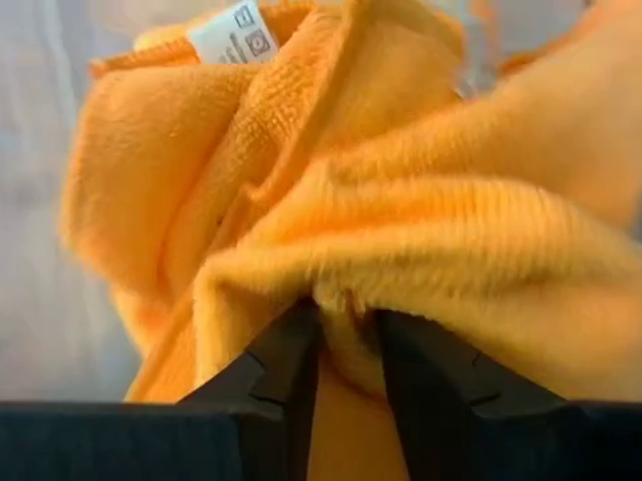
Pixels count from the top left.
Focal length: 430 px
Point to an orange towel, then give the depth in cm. column 419, row 214, 9.3 cm
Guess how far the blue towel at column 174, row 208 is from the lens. I'd need a view that shows the blue towel, and this one doesn't.
